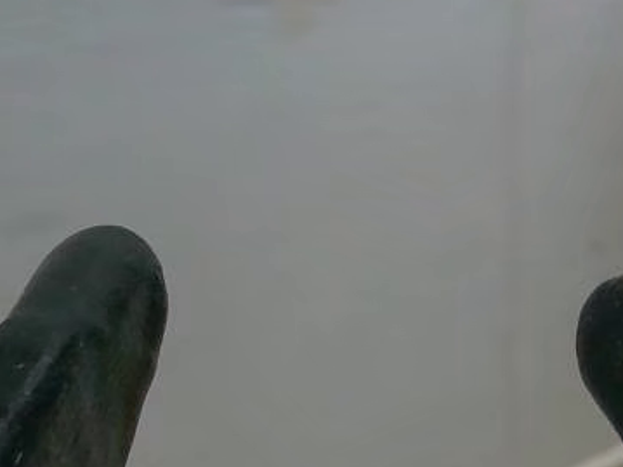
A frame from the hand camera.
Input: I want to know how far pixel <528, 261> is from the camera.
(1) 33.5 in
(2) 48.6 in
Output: 1
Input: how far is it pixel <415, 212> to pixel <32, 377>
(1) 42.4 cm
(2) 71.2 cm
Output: 2
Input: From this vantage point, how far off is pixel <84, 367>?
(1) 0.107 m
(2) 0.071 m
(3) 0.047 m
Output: 2
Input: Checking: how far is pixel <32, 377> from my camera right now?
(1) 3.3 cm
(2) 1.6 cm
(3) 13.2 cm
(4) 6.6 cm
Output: 4
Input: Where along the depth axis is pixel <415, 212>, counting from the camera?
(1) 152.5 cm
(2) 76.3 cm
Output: 2
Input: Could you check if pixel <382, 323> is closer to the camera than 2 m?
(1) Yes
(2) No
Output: 1
